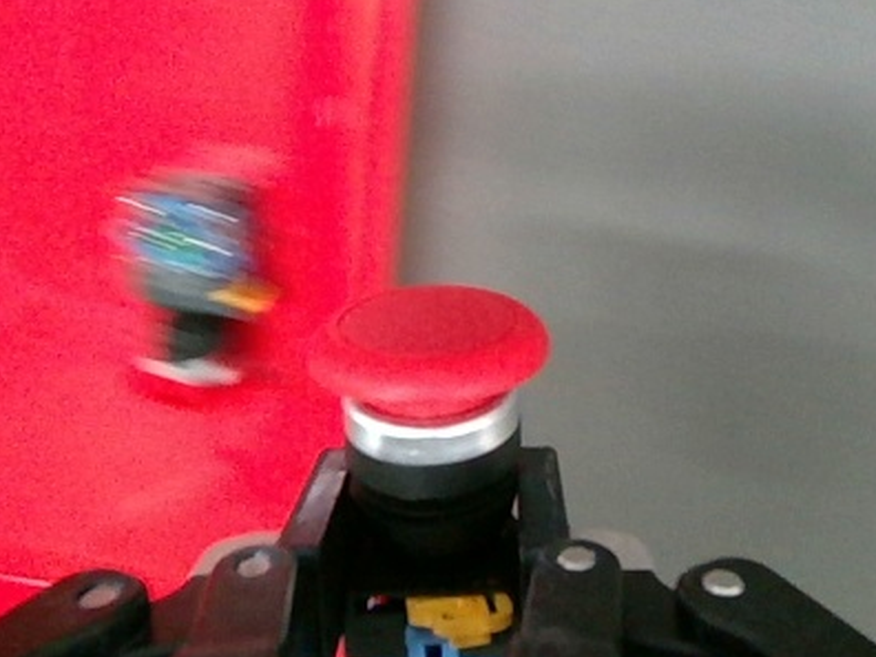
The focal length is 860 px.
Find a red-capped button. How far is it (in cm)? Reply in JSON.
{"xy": [425, 355], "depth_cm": 13.2}
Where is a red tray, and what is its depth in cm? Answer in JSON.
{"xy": [40, 7], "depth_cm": 28.3}
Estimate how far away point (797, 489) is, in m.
0.321
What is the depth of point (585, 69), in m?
0.275
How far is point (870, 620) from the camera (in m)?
0.338
